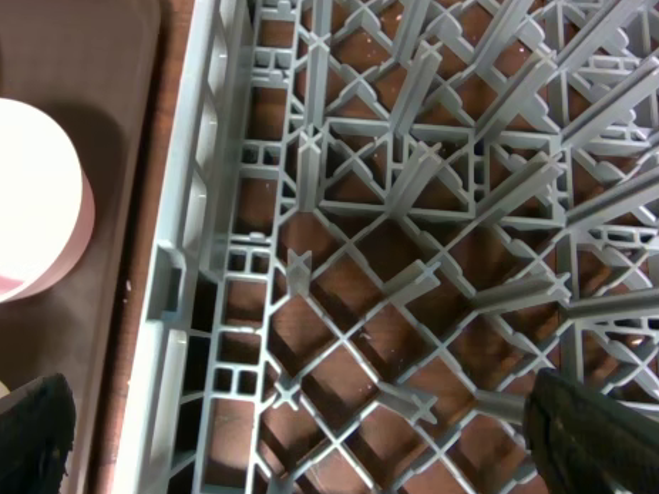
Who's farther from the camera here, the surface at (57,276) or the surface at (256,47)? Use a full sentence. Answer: Measured from the camera, the farther of the surface at (57,276) and the surface at (256,47) is the surface at (256,47).
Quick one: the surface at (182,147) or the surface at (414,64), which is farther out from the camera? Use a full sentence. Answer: Between the surface at (182,147) and the surface at (414,64), the one that lies farther from the camera is the surface at (414,64).
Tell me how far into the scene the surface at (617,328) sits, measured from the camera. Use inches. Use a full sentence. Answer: Along the camera's viewing axis, the surface at (617,328) is 10.6 in out.
